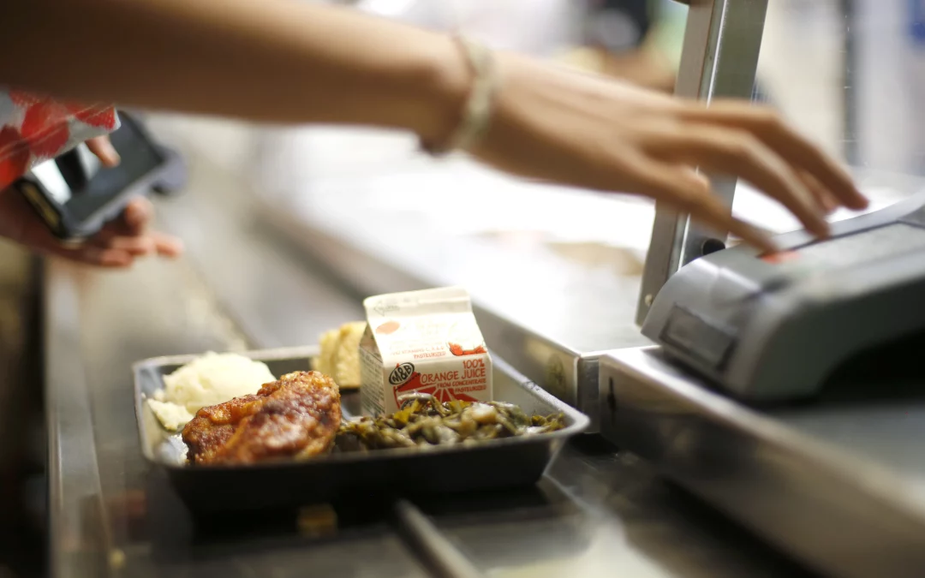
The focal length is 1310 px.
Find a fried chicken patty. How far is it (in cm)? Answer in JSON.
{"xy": [267, 423], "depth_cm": 69.6}
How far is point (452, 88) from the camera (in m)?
0.593
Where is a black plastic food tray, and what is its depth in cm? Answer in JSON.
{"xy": [351, 466], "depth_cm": 67.6}
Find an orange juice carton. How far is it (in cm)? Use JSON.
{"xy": [422, 349], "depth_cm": 77.6}
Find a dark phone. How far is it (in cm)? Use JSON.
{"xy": [92, 184], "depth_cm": 122.7}
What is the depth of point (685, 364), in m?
0.727
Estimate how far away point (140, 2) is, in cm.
56.9
